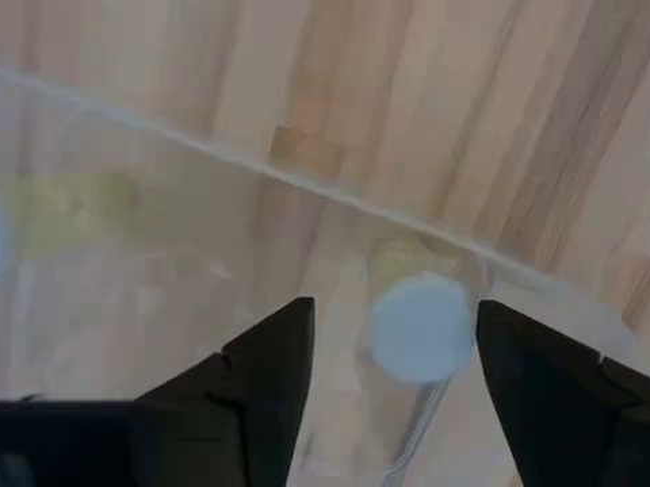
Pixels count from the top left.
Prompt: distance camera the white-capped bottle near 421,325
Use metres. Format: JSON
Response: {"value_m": 0.103}

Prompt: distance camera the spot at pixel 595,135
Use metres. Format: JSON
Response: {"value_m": 0.150}

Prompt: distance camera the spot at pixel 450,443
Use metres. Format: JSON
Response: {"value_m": 0.186}

